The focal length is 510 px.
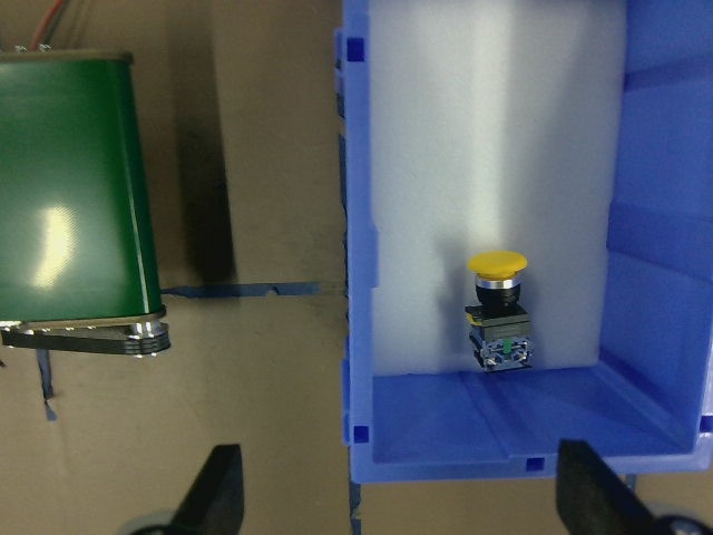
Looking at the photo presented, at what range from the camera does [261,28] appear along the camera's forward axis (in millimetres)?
354

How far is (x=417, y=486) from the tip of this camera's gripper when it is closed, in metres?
0.31

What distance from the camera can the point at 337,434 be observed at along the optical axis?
0.42 meters

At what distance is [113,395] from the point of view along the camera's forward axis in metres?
0.41

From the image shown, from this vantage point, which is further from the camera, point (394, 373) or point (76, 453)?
point (76, 453)

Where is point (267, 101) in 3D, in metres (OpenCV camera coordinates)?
(-0.067, -0.115, 0.365)

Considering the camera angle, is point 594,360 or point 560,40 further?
point 594,360

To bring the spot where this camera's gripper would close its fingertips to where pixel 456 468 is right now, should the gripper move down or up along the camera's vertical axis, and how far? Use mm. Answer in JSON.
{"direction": "down", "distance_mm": 53}

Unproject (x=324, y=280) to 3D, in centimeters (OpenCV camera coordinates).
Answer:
(-2.9, 1.2, 39.5)

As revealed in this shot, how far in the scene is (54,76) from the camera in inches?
11.41

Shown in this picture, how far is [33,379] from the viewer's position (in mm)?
404

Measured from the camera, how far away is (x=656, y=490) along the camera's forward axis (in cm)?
44.6

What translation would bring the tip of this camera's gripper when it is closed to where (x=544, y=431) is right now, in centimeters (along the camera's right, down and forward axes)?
(9.9, 4.2, 15.2)

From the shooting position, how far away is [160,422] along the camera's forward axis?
41.6 centimetres

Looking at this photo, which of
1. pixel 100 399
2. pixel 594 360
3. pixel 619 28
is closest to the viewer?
pixel 619 28

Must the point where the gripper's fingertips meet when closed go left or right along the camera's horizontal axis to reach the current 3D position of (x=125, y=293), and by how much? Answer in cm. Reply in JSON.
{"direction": "left", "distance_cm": 15.8}

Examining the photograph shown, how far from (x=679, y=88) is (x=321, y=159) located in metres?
0.23

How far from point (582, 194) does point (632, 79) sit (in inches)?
3.11

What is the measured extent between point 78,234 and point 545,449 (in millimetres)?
303

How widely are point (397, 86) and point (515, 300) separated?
0.16 meters

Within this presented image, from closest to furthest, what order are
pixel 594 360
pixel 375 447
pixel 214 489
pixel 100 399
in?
pixel 214 489 < pixel 375 447 < pixel 594 360 < pixel 100 399

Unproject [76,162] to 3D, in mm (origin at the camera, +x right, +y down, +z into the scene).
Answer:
(-168, -60, 301)

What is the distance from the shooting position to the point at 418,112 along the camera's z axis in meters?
0.34

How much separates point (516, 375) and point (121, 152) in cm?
30.4

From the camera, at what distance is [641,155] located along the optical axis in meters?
0.33

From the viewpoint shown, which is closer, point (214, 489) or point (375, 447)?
point (214, 489)

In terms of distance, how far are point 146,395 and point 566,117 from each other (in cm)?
37.6
